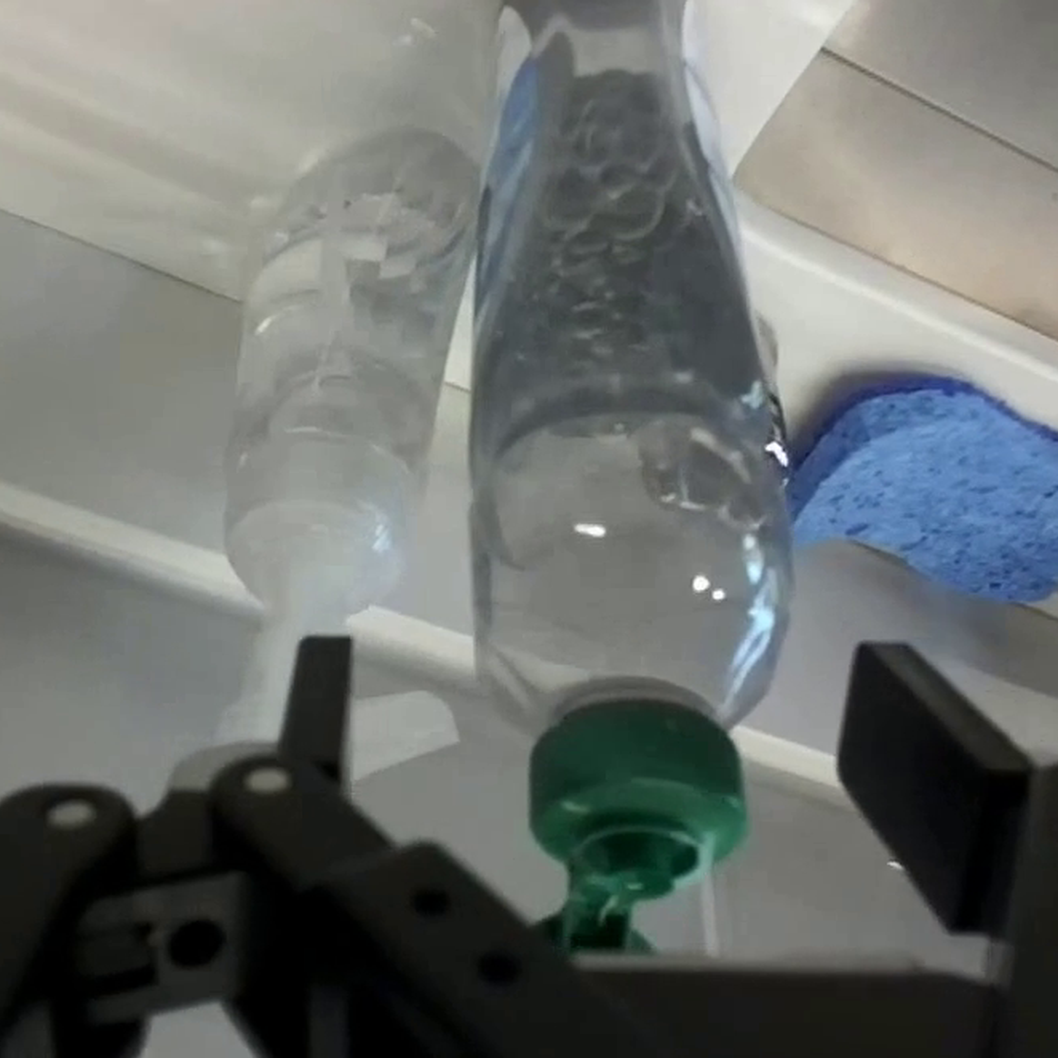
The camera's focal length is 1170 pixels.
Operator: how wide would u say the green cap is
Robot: 3.0 cm
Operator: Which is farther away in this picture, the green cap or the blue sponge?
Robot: the blue sponge
